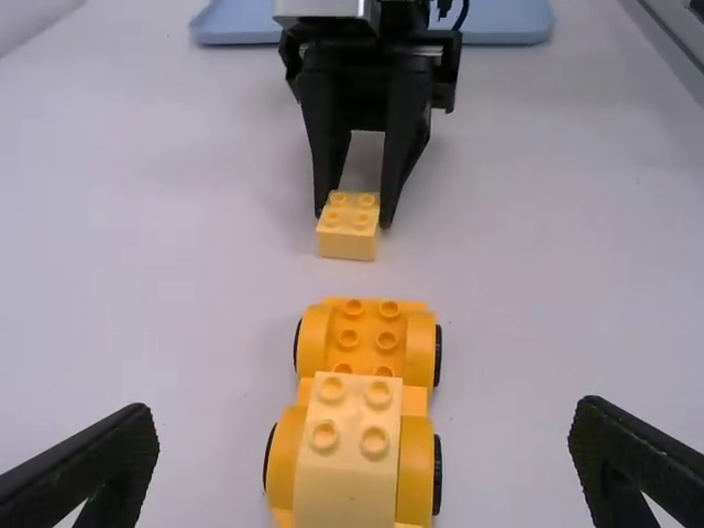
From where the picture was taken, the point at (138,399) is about 19.5 centimeters away.
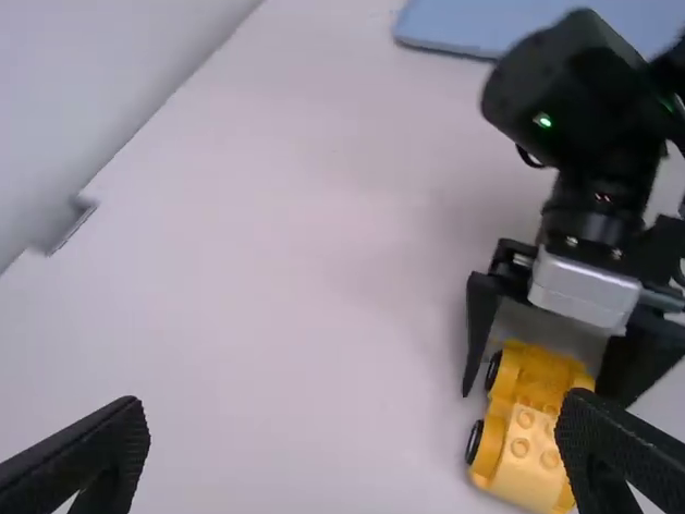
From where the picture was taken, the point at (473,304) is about 25.5 centimeters away.
